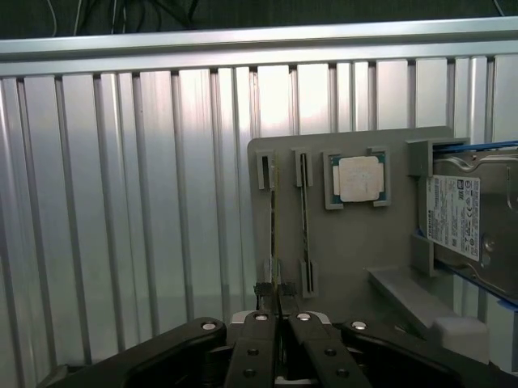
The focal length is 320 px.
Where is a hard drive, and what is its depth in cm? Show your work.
Position in the image: (456, 214)
Opposite edges: (469, 145), (469, 279)
Size in pixels = 279 − 145 = 134 px
Actual size ≈ 10.4 cm
Distance = focal length × actual size / size in pixels = 320 × 10.4 / 134 = 24.8 cm
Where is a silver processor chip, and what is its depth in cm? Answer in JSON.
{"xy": [358, 178], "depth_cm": 30.5}
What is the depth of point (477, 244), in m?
0.228
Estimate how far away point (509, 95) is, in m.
0.319
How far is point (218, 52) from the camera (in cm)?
31.7
